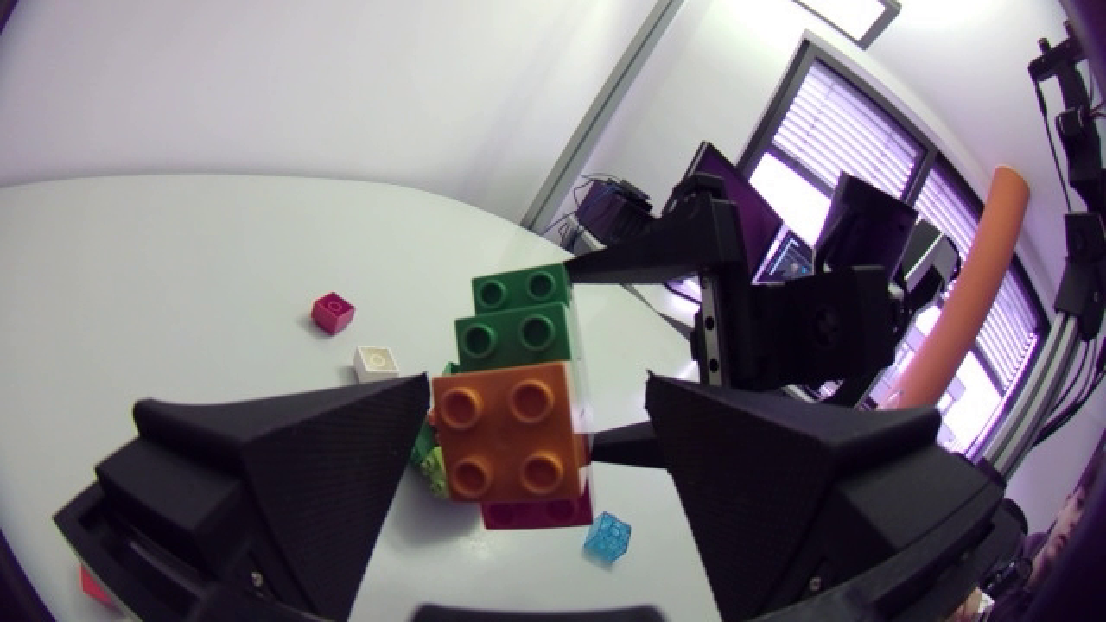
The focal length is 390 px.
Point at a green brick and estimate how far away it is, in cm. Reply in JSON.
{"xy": [536, 285], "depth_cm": 12.4}
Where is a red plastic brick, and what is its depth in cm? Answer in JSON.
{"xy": [332, 311], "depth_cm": 34.1}
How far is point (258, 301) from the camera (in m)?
0.31
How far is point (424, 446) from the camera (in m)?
0.25
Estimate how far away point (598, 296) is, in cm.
87.7
